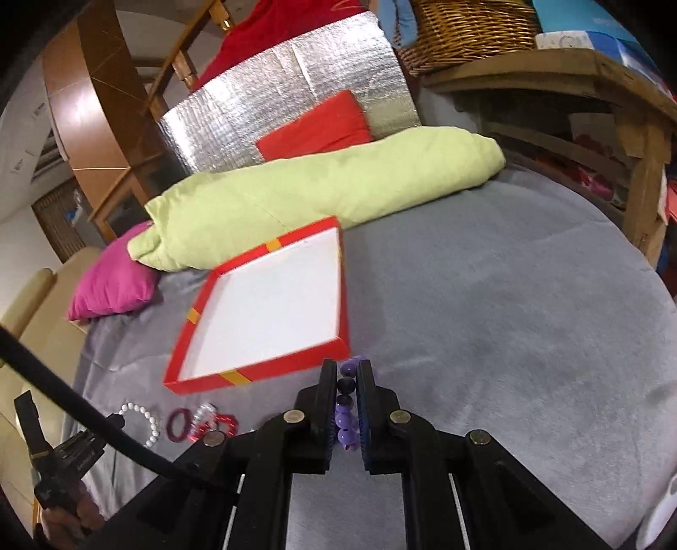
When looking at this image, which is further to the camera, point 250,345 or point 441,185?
point 441,185

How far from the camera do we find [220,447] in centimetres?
6.3

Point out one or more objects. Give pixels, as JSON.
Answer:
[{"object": "purple bead bracelet", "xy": [346, 396]}]

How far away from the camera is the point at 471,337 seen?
204 mm

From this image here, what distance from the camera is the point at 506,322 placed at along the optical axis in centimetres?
19.8

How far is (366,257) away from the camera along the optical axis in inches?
13.74

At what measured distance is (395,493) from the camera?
0.139m

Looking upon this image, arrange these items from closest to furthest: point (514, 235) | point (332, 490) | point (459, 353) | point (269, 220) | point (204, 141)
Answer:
point (332, 490)
point (459, 353)
point (514, 235)
point (269, 220)
point (204, 141)

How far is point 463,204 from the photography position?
362 mm

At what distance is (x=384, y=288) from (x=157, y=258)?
22.04 inches

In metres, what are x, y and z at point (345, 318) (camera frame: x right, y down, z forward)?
(0.002, 0.020, 0.258)

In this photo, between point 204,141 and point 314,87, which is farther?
point 204,141

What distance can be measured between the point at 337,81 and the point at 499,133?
617mm

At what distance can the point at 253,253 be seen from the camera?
0.456 m

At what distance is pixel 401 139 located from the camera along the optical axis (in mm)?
404

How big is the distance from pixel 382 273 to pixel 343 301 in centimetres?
7.0

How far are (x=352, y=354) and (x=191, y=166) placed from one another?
1.138 m

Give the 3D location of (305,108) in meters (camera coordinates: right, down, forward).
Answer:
(-0.140, -0.712, 0.778)
